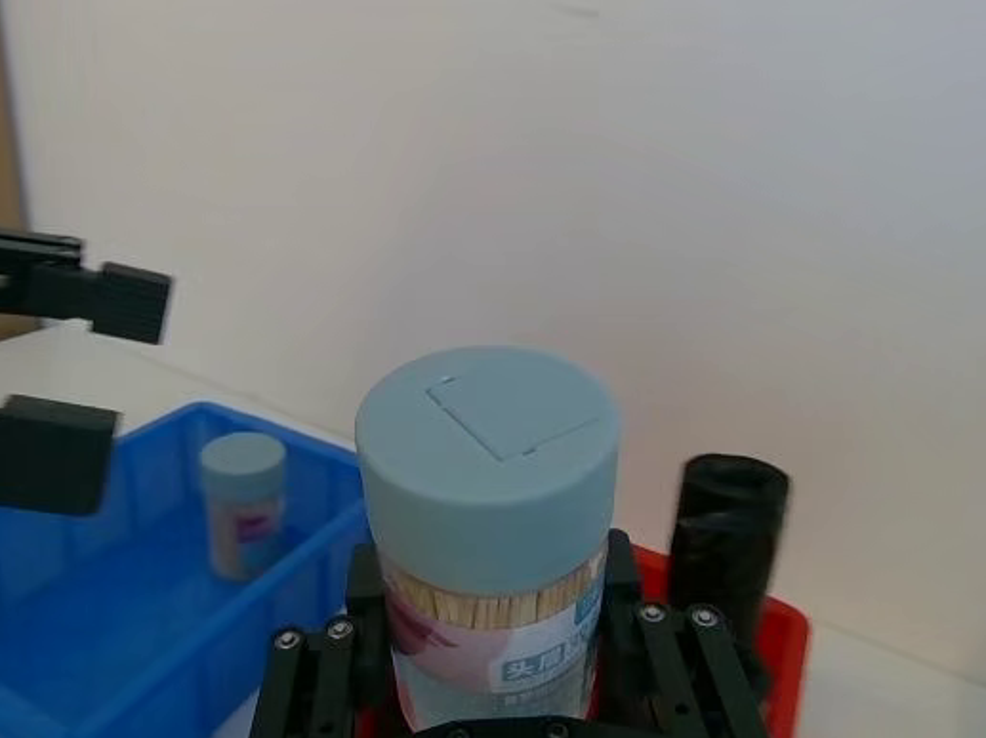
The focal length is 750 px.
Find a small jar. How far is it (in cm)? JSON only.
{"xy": [243, 502], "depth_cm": 44.2}
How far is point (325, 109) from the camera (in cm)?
56.1
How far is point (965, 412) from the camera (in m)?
0.405
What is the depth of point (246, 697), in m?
0.386
